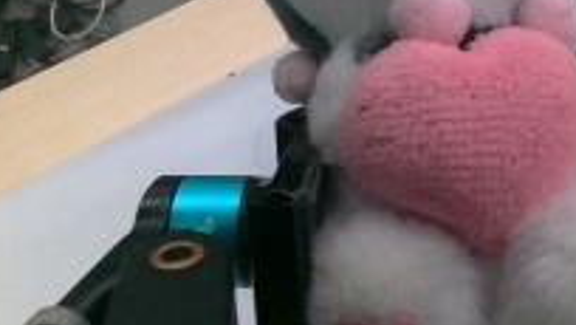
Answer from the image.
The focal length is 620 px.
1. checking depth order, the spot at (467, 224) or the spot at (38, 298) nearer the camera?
The spot at (467, 224)
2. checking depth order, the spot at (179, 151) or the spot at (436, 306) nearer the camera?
The spot at (436, 306)
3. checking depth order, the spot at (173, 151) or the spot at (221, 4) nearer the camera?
The spot at (173, 151)
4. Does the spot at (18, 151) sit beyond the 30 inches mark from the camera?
No
